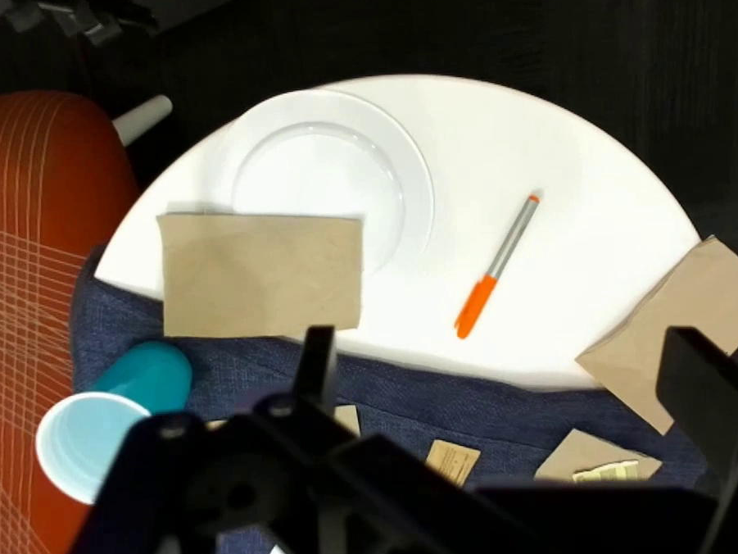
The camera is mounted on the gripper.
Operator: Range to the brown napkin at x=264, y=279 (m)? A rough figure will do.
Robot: 0.50 m
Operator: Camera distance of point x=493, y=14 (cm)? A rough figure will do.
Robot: 110 cm
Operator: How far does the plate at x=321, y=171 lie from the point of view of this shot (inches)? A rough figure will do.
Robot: 19 in
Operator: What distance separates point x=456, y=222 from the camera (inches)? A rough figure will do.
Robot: 19 in
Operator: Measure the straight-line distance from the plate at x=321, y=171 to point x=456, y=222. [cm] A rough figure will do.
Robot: 12 cm
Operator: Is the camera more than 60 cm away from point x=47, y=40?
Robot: yes
